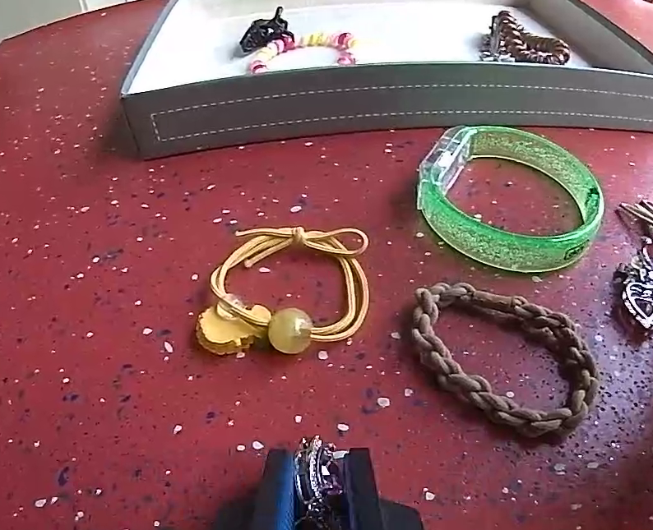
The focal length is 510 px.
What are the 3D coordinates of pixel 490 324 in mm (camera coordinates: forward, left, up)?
(155, -52, -18)

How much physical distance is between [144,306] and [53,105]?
22.0cm

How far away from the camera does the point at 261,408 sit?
0.456 feet

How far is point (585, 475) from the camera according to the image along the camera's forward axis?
0.387 ft

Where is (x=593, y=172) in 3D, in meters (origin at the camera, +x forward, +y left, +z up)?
(0.211, -0.123, 0.046)

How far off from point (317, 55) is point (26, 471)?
266 mm

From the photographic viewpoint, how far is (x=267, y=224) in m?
0.19

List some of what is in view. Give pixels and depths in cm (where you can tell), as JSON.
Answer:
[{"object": "braided brown bracelet", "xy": [505, 360]}, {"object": "yellow hair tie", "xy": [291, 298]}, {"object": "grey tray", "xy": [398, 122], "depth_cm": 23.1}, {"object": "green glitter bangle", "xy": [509, 208]}]

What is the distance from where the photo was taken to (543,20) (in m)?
0.35

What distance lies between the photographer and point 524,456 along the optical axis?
0.12 m

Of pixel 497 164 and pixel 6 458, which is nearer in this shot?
pixel 6 458

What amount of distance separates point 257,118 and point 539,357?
6.12 inches

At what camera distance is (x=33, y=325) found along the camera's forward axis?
0.17 m

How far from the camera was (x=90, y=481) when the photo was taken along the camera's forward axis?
0.12m

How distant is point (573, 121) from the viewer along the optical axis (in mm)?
234

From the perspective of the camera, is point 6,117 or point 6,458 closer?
point 6,458

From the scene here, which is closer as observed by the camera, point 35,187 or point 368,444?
point 368,444

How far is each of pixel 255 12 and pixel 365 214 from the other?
26.4 centimetres
